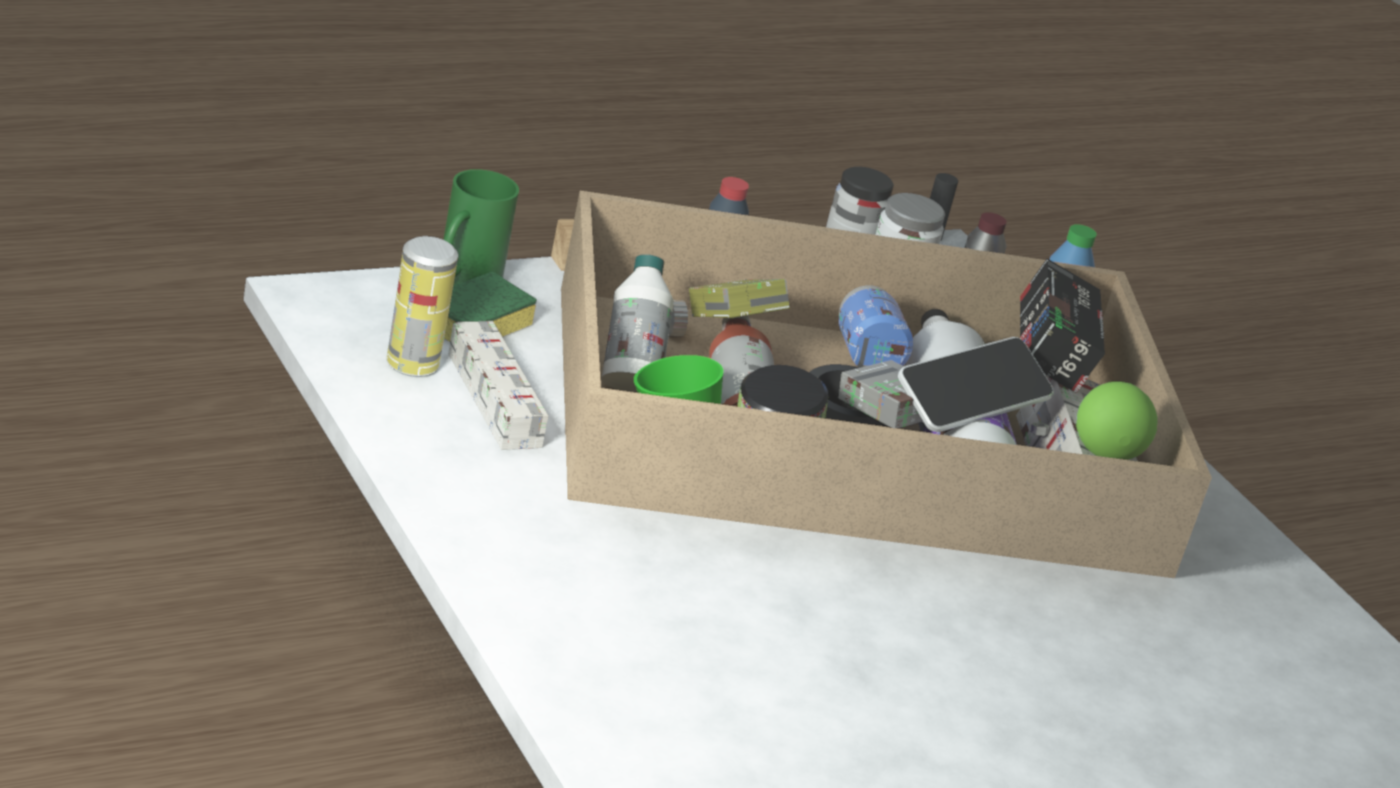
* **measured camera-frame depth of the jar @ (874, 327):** 2.50m
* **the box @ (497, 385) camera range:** 2.39m
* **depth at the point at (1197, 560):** 2.45m
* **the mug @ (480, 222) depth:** 2.56m
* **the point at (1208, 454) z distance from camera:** 4.02m
